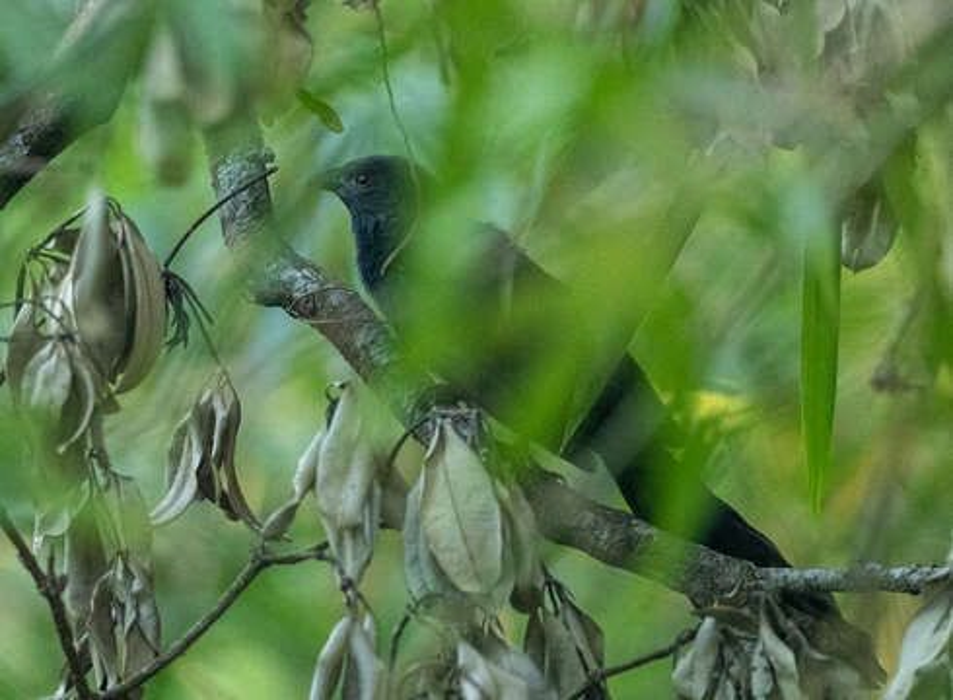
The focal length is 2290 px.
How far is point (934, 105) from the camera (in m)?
1.106
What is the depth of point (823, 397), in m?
1.131
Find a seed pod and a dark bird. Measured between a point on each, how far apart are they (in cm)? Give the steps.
Seed pod: pixel (115, 294), depth: about 125.3 cm
Dark bird: pixel (535, 350), depth: about 112.9 cm
Gap across the image: about 22.9 cm
Depth gap = 125.3 - 112.9 = 12.4 cm
Total distance = sqrt(gap across the image^2 + depth gap^2) = sqrt(22.9^2 + 12.4^2) = 26.0 cm
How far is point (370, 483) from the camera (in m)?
1.241
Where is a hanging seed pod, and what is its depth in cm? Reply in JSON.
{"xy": [352, 477], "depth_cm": 123.9}
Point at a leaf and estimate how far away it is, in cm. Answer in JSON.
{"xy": [819, 352], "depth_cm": 113.1}
